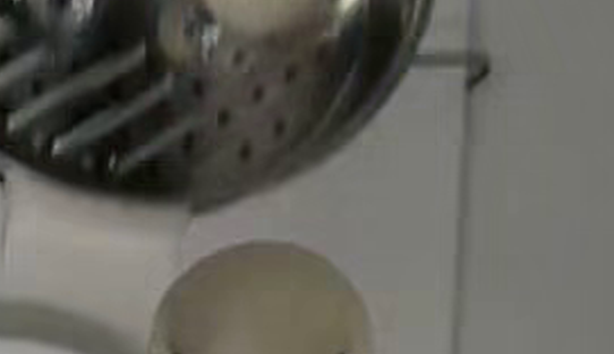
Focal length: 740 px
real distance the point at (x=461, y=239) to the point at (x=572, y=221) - 11.3 cm
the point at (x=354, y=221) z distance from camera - 59.9 cm
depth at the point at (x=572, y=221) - 67.6 cm
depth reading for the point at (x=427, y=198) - 62.4 cm
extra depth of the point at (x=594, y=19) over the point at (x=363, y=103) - 33.3 cm
